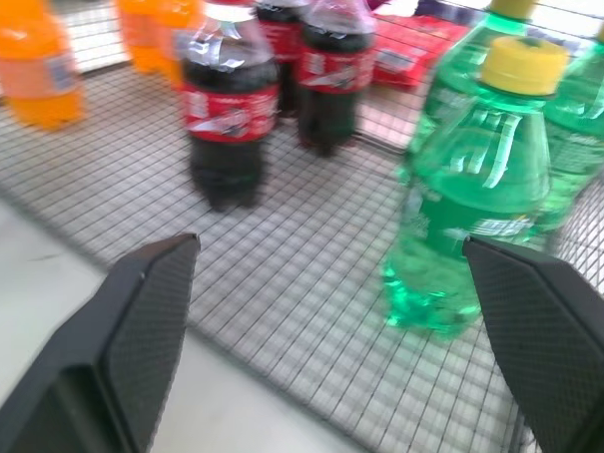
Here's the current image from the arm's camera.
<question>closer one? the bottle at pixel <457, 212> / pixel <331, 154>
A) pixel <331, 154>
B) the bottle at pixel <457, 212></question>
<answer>B</answer>
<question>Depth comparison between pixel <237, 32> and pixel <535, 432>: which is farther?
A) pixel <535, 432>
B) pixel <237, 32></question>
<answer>B</answer>
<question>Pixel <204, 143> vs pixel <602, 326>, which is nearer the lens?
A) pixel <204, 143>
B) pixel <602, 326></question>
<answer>B</answer>
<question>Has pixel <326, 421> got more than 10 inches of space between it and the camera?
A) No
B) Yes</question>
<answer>A</answer>
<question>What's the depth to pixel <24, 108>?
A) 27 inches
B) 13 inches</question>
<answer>B</answer>
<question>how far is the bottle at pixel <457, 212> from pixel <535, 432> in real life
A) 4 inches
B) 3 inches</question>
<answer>A</answer>
